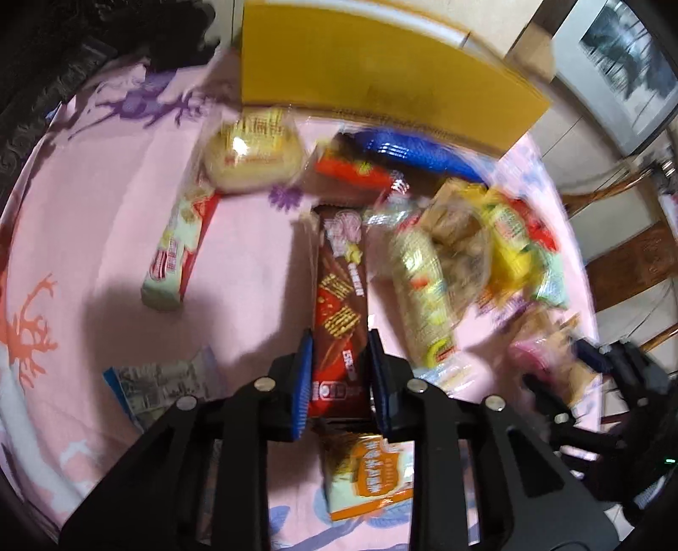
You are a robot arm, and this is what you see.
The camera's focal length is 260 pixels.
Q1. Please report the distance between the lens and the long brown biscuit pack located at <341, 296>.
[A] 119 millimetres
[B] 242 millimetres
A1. A

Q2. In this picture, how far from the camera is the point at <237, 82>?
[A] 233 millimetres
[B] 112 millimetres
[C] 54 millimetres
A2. A

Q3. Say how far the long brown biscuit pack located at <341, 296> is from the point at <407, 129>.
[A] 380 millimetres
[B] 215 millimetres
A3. B

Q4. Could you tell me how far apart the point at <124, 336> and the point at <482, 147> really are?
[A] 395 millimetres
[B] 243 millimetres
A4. A

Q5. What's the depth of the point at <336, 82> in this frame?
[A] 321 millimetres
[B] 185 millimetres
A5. B

